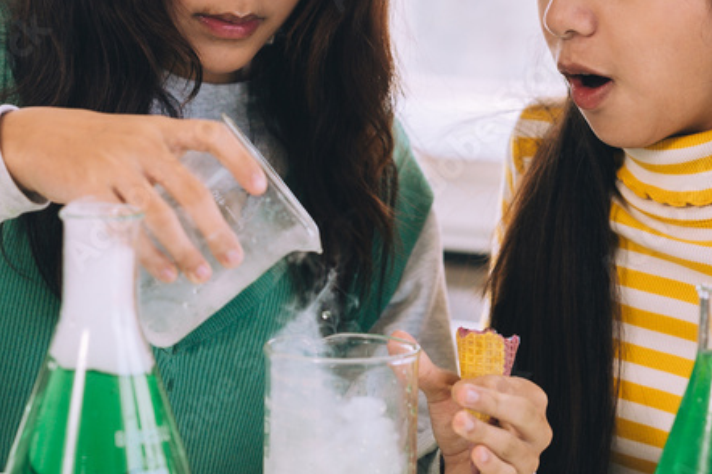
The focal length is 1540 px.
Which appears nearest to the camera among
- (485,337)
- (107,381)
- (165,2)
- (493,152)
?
(107,381)

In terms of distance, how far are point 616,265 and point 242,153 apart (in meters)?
0.57

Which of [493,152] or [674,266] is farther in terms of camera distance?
[493,152]

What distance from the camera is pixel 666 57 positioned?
1225mm

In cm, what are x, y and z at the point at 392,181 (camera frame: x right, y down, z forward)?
(3, -5, 136)

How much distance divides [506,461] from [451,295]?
1.65 metres

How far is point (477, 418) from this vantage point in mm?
1014

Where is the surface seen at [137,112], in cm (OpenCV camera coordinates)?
(-18, -10, 125)

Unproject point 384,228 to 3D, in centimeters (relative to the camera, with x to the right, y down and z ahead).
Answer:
(2, -1, 132)

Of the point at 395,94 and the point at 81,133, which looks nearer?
the point at 81,133

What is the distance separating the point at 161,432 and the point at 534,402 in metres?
0.29

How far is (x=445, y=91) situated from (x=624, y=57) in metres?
1.69

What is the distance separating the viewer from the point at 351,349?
0.94 meters

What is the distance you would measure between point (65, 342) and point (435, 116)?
6.68 ft

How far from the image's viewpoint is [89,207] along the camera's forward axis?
81 cm

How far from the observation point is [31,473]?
825 mm

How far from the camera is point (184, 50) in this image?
123 centimetres

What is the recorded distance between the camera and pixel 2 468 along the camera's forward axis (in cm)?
121

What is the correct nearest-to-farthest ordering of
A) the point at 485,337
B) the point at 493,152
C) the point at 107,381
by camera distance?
1. the point at 107,381
2. the point at 485,337
3. the point at 493,152

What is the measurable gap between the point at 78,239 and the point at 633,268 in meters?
0.65

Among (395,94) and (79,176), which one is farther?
(395,94)

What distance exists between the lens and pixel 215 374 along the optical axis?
1.27 meters

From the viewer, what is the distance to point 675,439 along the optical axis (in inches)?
34.7
